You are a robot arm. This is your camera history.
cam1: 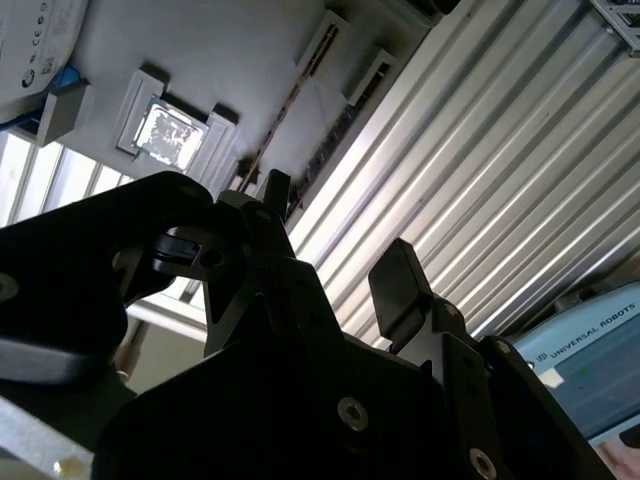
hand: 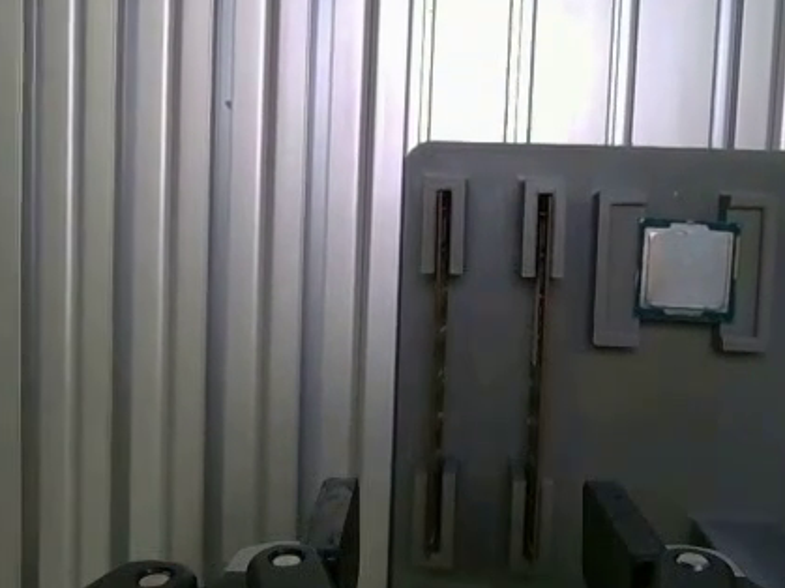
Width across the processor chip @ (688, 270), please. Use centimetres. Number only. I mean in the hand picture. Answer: 3.5
